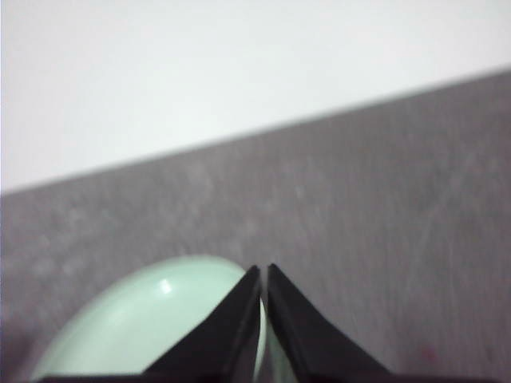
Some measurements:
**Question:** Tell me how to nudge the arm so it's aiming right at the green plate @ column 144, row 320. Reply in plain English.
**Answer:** 4.5 in left and 6.9 in down to line up with the green plate @ column 144, row 320.

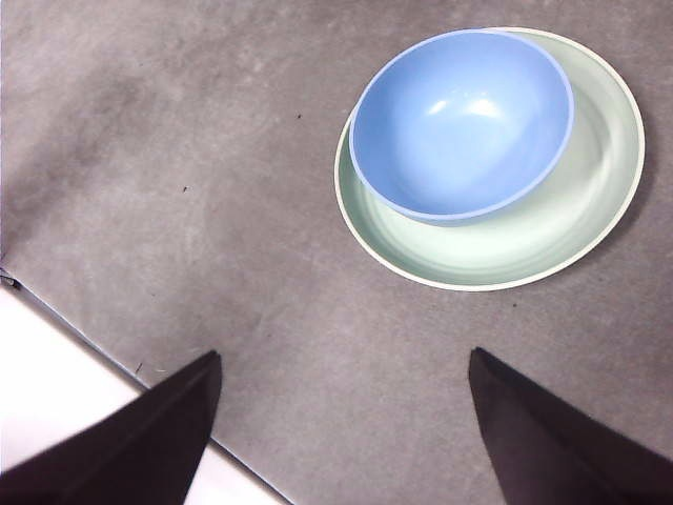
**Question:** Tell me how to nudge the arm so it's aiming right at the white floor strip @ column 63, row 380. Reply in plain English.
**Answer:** 9.2 in left and 6.7 in down to line up with the white floor strip @ column 63, row 380.

